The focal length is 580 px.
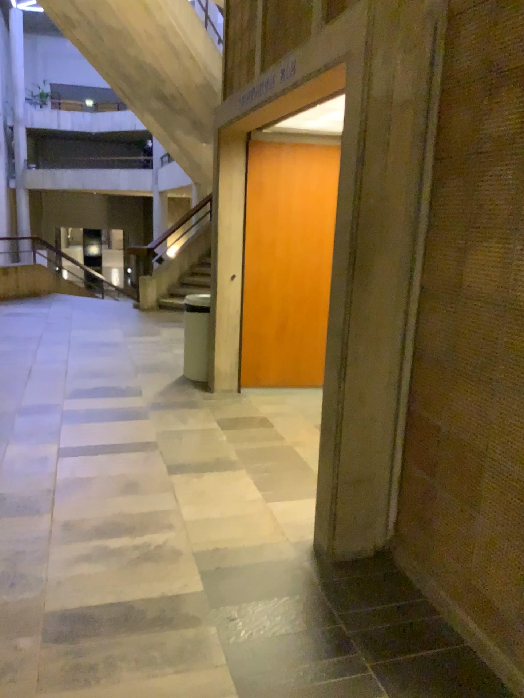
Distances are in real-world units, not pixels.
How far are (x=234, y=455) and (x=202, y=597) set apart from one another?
135 cm

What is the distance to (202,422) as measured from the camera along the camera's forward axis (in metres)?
4.03

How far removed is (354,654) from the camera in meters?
1.98

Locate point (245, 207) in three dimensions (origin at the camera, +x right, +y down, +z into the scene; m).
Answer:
(-0.12, -1.05, 4.56)

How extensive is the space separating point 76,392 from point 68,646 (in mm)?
2732

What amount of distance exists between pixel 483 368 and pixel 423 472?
59 centimetres

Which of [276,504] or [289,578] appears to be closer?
[289,578]

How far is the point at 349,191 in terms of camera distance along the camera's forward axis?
7.23ft

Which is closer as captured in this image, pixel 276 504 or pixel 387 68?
pixel 387 68

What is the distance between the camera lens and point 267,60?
391 centimetres

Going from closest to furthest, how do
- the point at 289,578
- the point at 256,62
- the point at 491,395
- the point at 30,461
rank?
the point at 491,395, the point at 289,578, the point at 30,461, the point at 256,62

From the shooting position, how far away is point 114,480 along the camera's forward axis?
10.3ft

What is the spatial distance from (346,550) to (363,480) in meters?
0.33

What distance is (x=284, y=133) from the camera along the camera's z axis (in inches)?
175

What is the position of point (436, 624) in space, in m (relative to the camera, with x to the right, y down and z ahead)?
(0.65, 1.05, 2.16)

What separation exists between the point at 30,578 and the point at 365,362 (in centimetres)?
157

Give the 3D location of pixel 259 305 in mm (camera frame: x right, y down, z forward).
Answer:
(-13, -293, 4746)

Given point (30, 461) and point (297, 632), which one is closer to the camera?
point (297, 632)

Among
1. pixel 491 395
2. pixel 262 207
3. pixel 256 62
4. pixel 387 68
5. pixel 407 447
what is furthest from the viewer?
pixel 262 207

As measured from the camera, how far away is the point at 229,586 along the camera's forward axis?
7.54ft

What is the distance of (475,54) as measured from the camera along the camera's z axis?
2037 mm

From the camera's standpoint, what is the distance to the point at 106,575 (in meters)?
2.32

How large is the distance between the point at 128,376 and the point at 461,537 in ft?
11.1
